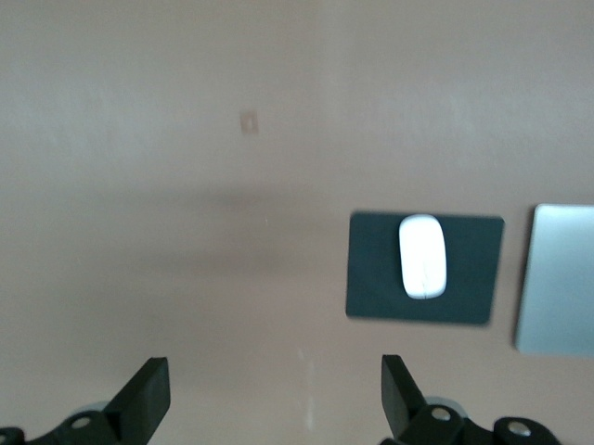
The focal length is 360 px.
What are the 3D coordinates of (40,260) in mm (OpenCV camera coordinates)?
(-413, 53, 567)

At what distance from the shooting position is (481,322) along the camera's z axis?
1.702 ft

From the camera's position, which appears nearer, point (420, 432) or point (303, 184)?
point (420, 432)

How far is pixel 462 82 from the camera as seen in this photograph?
44.8 cm

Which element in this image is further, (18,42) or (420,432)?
(18,42)

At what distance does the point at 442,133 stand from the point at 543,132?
0.12 meters

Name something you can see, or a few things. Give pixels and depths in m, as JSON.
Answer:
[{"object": "mouse", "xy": [423, 255], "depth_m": 0.489}]

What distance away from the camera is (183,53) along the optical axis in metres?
0.47

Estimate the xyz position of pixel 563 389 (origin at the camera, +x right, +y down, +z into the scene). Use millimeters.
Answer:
(391, 242, 529)

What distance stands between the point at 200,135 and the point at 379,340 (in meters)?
0.40

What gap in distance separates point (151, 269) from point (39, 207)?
0.20 metres

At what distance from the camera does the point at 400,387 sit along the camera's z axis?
12.1cm

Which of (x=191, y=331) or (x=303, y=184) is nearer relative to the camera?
(x=303, y=184)

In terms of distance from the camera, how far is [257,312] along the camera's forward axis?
55.0 centimetres

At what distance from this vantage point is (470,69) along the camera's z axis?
44.4cm

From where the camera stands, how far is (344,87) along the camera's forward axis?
0.46 m

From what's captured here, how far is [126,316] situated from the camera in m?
0.57

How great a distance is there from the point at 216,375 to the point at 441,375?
35.3 centimetres
